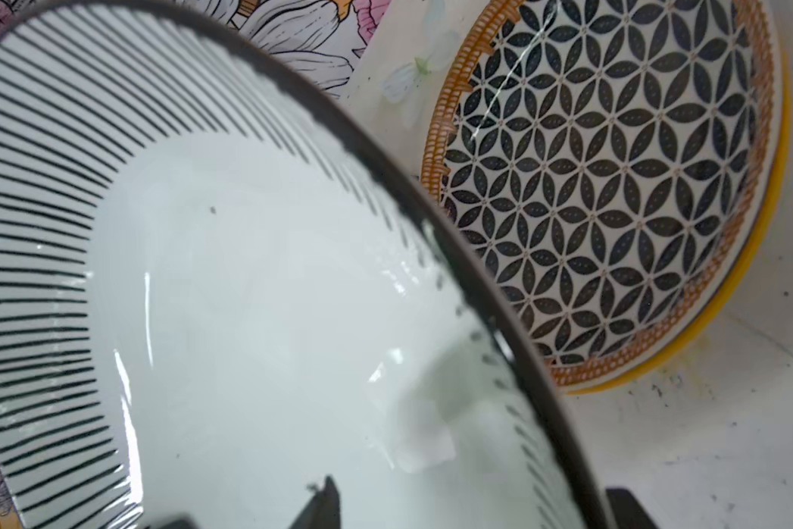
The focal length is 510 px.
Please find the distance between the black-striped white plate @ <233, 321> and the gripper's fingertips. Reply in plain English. Straight-line range from the fingertips to the black-striped white plate @ <233, 321>: 76 mm.
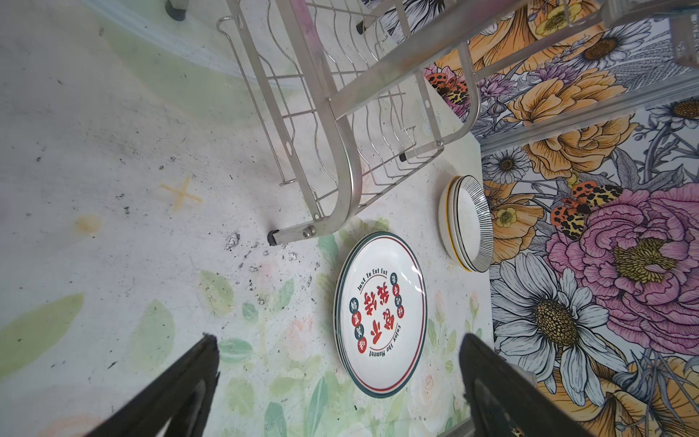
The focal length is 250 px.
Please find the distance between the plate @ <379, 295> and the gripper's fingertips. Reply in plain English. Straight-line range from the fingertips to the plate @ <379, 295>: 276 mm.
